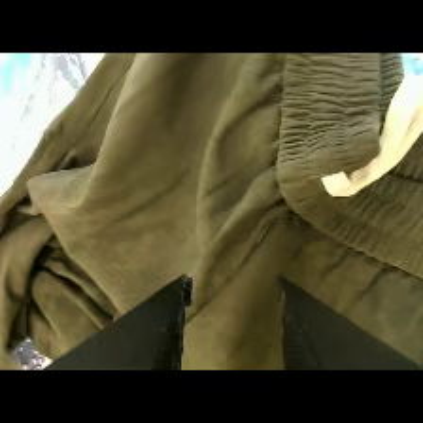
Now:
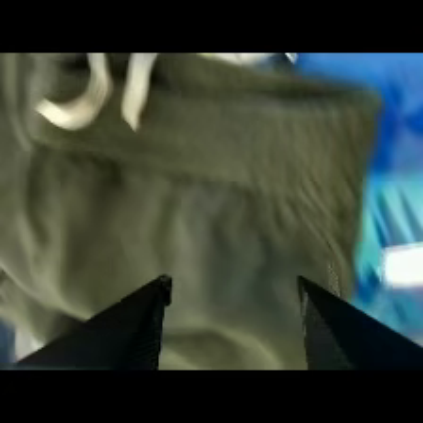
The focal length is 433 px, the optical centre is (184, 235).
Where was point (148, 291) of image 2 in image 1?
on the gripper
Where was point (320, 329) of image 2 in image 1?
on the gripper
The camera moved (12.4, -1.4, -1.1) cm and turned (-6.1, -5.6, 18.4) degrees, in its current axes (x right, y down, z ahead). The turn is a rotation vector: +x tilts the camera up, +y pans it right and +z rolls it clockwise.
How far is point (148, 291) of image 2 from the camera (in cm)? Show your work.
In image 1: it moves with the camera, so can't triangulate
Estimated depth ≈ 14.9 cm
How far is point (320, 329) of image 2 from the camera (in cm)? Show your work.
In image 1: it moves with the camera, so can't triangulate
Estimated depth ≈ 13.8 cm
